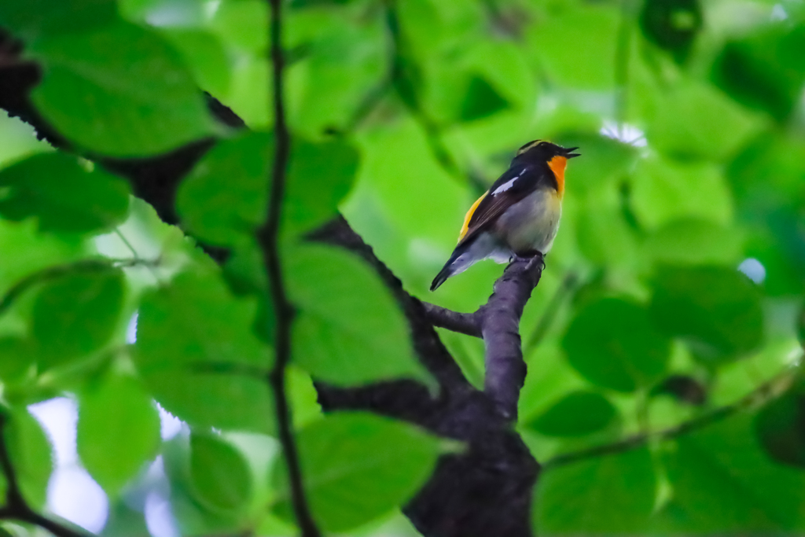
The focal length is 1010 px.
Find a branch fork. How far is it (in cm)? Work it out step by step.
Position in the image: (498, 330)
Edge pixels: (503, 415), (514, 258)
Size in the image = √((514 − 503)² + (415 − 258)²) = 157 px
True size ≈ 11.4 cm
Depth = focal length × true size ÷ size in the image = 1010 × 11.4 ÷ 157 = 73.3 cm
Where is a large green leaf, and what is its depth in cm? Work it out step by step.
Position in the image: (119, 91)
Edge pixels: (31, 51), (211, 123)
Size in the image = √((211 − 31)² + (123 − 51)²) = 194 px
True size ≈ 9.2 cm
Depth = focal length × true size ÷ size in the image = 1010 × 9.2 ÷ 194 = 47.9 cm
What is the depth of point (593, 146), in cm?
74.5
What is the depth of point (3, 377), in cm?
58.0
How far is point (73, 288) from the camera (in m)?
0.531
